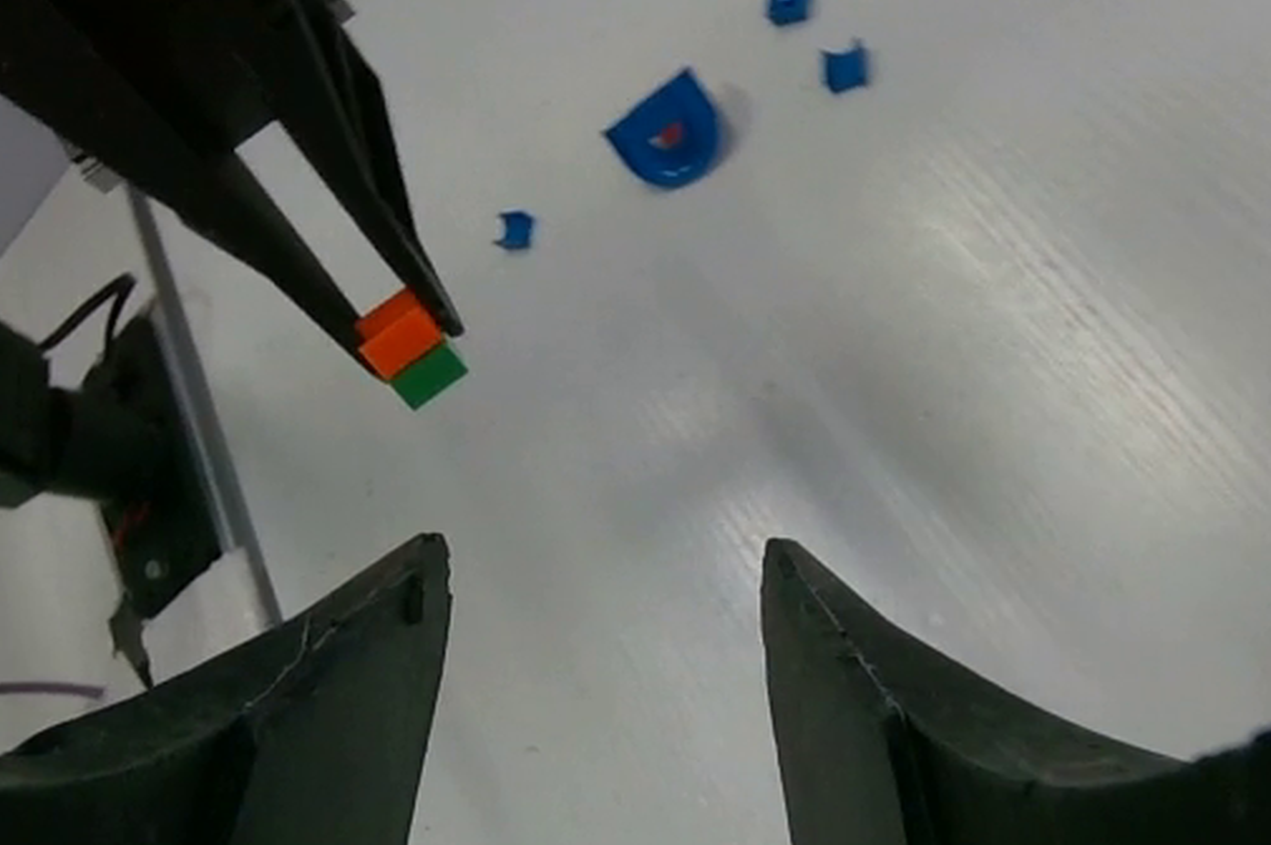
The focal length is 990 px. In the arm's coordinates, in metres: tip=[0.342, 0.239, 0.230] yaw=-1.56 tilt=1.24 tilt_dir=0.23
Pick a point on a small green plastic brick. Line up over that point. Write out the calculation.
Small green plastic brick: at (441, 365)
Where the gripper would land: (979, 655)
Gap right in the picture ≈ -0.065 m
Gap up in the picture ≈ 0.055 m
Picture right, in the arm's axes = (cos(yaw), sin(yaw)) = (cos(-1.56), sin(-1.56)) = (0.011, -1.000)
Picture up, in the arm's axes = (-sin(yaw), cos(yaw)) = (1.000, 0.011)
Move = gap right · picture right + gap up · picture up = -0.065 · (0.011, -1.000) + 0.055 · (1.000, 0.011) = (0.054, 0.066) m
Goal = tip + move = (0.342, 0.239) + (0.054, 0.066) = (0.396, 0.305) m
Length of the move = √(0.054² + 0.066²) = 0.085 m
Lined up to begin with (within 0.02 m)? 0.085 ≥ 0.02, so no
